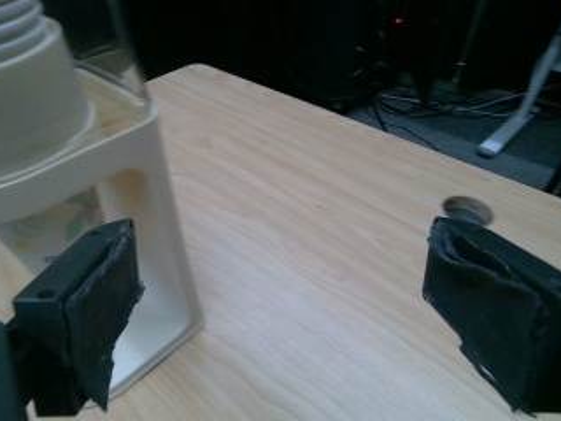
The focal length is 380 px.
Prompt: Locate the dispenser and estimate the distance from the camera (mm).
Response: (142, 195), 216 millimeters

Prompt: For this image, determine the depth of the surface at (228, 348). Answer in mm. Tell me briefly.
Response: Measured from the camera, the surface at (228, 348) is 294 millimeters away.

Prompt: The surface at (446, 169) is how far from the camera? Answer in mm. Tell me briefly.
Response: The z-distance from the camera to the surface at (446, 169) is 471 millimeters.

